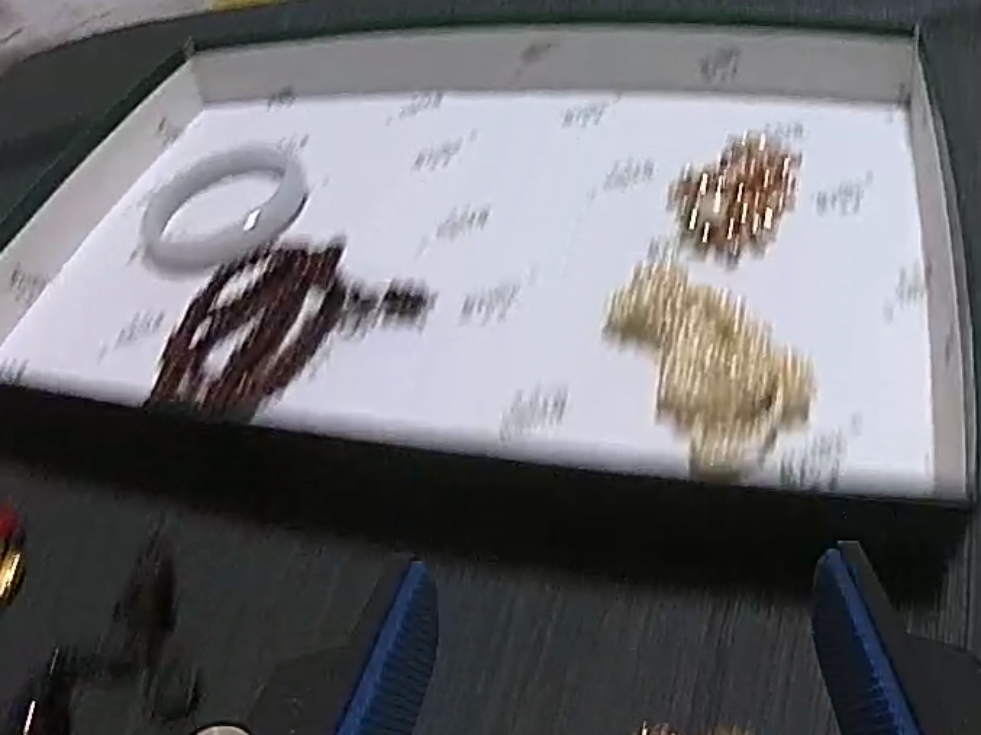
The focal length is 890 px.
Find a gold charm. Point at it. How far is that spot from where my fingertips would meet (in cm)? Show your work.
Where the fingertips would meet: at (632, 598), depth: about 12.9 cm
Gold charm: at (731, 392), depth: about 21.8 cm
Ahead = object depth - fingertip depth = 21.8 - 12.9 = 8.9 cm
Right of the fingertips: about 2.5 cm
Down from the fingertips: about -2.7 cm
Distance = sqrt(ahead^2 + right^2 + down^2) = sqrt(8.9^2 + 2.5^2 + (-2.7)^2) = 9.6 cm
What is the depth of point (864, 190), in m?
0.287
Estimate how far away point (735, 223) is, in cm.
27.2
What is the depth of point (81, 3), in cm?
57.0
